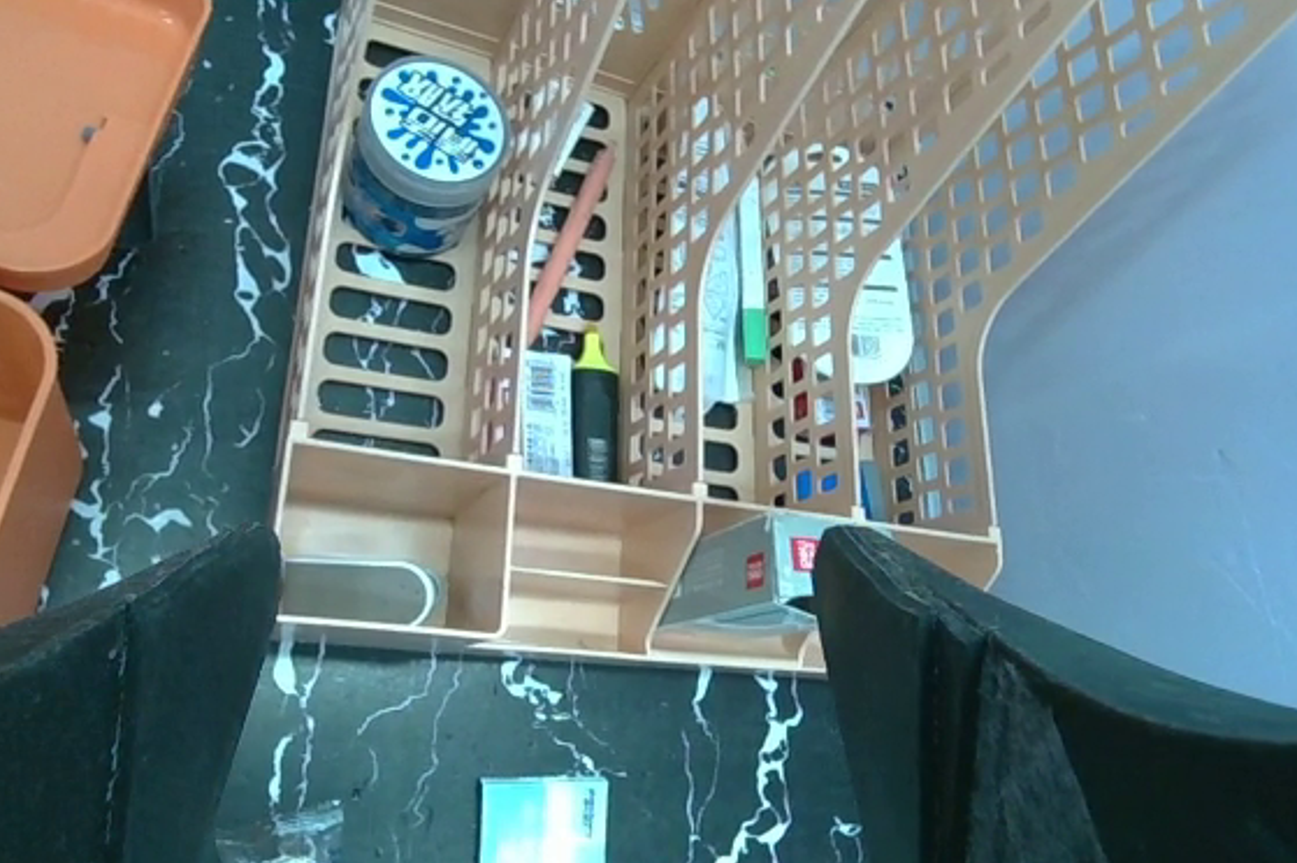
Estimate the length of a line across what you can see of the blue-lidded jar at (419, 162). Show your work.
Real size ≈ 8.9 cm
Opposite edges: (383, 246), (461, 68)
Apparent size = √((461 - 383)² + (246 - 68)²) = 194 px
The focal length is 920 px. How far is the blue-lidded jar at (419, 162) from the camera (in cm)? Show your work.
Depth = focal length · real size / apparent size = 920 · 8.9 / 194 = 42.2 cm
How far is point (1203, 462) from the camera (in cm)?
42.7
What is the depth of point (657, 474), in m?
0.425
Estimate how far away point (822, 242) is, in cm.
46.4
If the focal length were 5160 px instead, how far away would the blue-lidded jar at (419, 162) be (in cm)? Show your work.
Depth = focal length · real size / apparent size = 5160 · 8.9 / 194 = 236.7 cm
